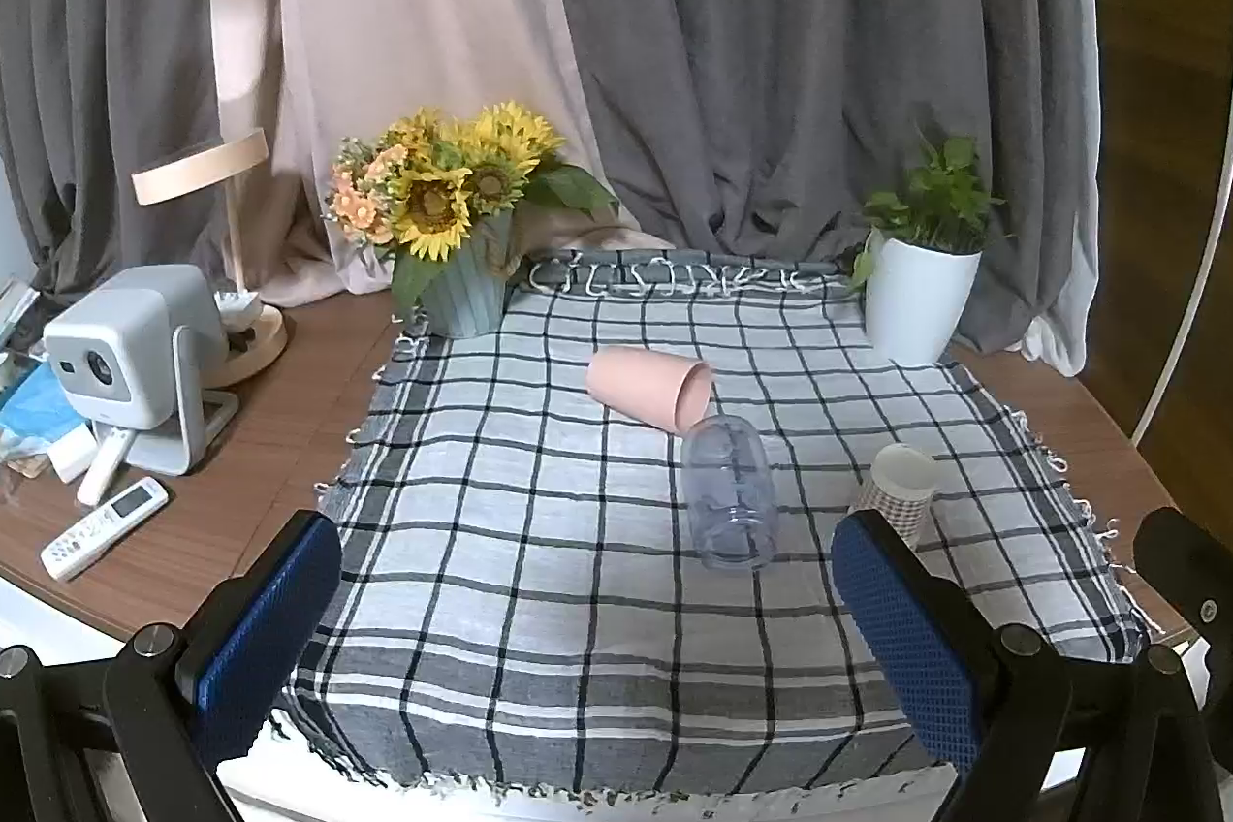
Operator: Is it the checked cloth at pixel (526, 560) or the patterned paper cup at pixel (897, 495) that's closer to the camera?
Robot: When the checked cloth at pixel (526, 560) and the patterned paper cup at pixel (897, 495) are compared by distance to the camera, the closer is the patterned paper cup.
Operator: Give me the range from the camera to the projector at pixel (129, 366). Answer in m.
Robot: The camera is separated from the projector at pixel (129, 366) by 0.424 metres.
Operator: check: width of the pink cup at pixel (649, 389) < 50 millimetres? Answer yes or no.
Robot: no
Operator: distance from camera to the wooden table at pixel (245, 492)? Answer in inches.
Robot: Seen from the camera, the wooden table at pixel (245, 492) lies at a depth of 19.6 inches.
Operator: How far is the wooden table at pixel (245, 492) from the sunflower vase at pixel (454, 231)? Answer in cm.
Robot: A string stretched from the wooden table at pixel (245, 492) to the sunflower vase at pixel (454, 231) would measure 33.3 centimetres.
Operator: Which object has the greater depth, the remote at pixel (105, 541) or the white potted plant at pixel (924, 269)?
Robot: Between the remote at pixel (105, 541) and the white potted plant at pixel (924, 269), the greater distance from the camera belongs to the white potted plant.
